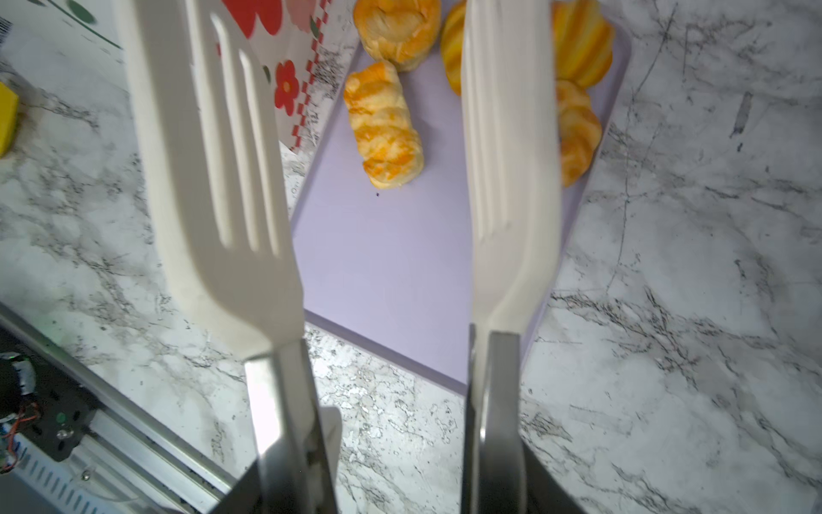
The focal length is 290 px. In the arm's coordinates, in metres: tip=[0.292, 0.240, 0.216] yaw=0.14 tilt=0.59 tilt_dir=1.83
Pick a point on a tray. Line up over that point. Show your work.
Tray: at (383, 267)
Going straight down, the gripper lands at: (417, 328)
Gap right in the picture ≈ -0.035 m
Gap up in the picture ≈ 0.057 m
Picture right, in the arm's axes = (cos(yaw), sin(yaw)) = (cos(0.14), sin(0.14)) = (0.990, 0.140)
Picture up, in the arm's axes = (-sin(yaw), cos(yaw)) = (-0.140, 0.990)
Move = gap right × picture right + gap up × picture up = -0.035 × (0.990, 0.140) + 0.057 × (-0.140, 0.990) = (-0.043, 0.052) m
New position = tip + move = (0.292, 0.240) + (-0.043, 0.052) = (0.249, 0.292) m
Distance to move = √((-0.043)² + 0.052²) = 0.067 m
Lined up already (within 0.02 m)? 0.067 ≥ 0.02, so no
